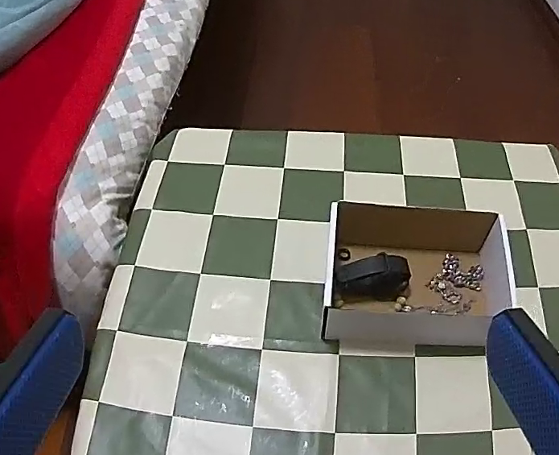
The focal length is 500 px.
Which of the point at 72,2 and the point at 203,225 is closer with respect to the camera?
the point at 203,225

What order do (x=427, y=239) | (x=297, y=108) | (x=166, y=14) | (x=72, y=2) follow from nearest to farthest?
(x=427, y=239), (x=72, y=2), (x=166, y=14), (x=297, y=108)

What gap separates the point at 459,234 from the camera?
0.505 meters

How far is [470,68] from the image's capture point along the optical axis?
4.714 ft

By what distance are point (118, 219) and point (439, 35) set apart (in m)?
1.373

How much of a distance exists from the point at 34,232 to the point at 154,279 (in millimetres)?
157

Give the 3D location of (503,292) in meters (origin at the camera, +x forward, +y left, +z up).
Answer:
(0.438, -0.214, -0.067)

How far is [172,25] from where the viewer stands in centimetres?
82.3

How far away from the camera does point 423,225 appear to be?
50.0 centimetres

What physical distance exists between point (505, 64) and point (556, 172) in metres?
1.044

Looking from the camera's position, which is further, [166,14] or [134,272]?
[166,14]

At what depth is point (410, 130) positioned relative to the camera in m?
1.266

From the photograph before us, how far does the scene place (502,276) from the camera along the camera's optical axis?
449mm

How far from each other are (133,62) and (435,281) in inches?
21.88

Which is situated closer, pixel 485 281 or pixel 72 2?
pixel 485 281

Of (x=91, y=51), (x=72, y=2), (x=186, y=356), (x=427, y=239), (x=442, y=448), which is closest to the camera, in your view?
(x=442, y=448)

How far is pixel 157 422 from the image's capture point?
42.8 cm

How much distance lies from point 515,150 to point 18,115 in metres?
0.687

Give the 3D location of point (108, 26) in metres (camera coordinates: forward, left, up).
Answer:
(0.744, 0.289, 0.331)

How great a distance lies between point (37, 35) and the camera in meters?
0.689

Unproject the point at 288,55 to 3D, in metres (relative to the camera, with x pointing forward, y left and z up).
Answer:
(1.469, -0.027, 0.530)

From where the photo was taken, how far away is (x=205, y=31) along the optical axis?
1.562m

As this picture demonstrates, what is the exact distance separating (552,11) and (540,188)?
140.1 cm
